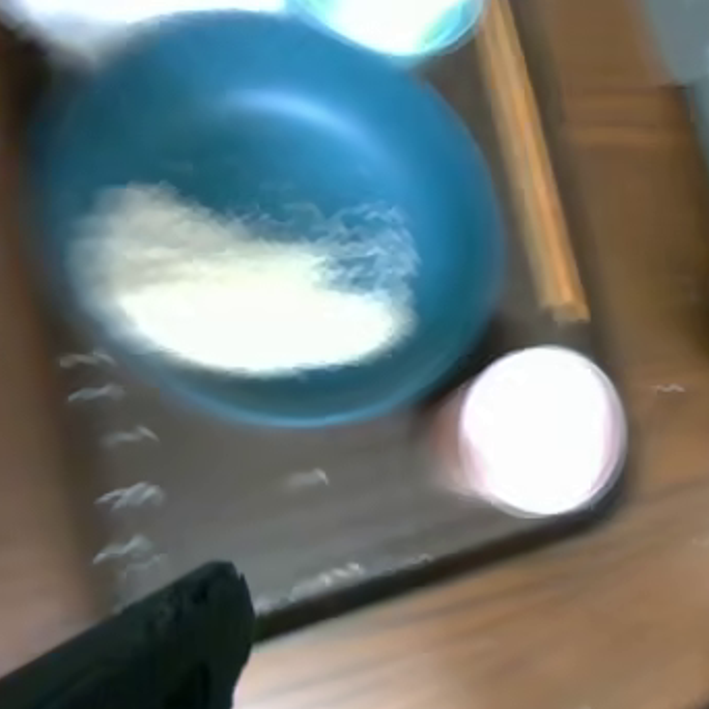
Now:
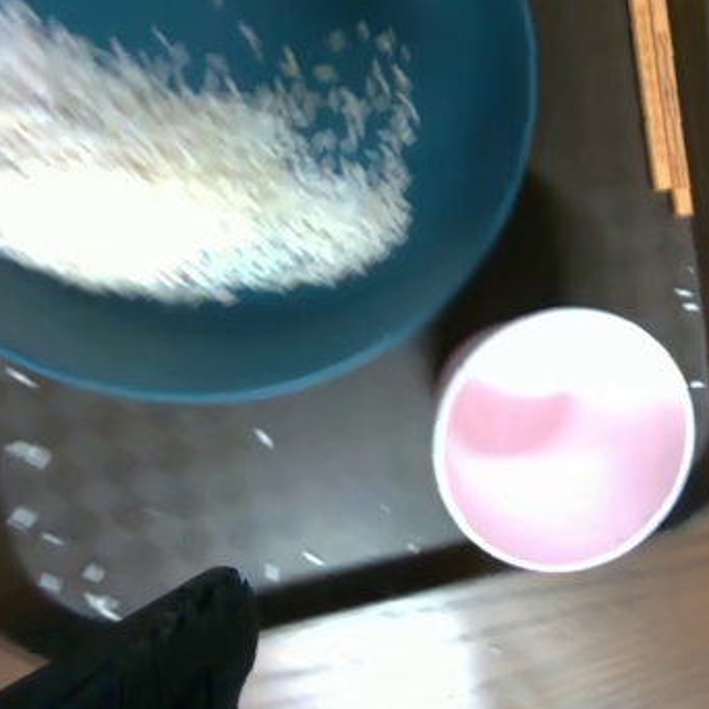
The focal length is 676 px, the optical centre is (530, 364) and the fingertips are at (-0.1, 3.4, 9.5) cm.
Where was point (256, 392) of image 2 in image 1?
[317, 420]
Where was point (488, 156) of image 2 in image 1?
[467, 280]
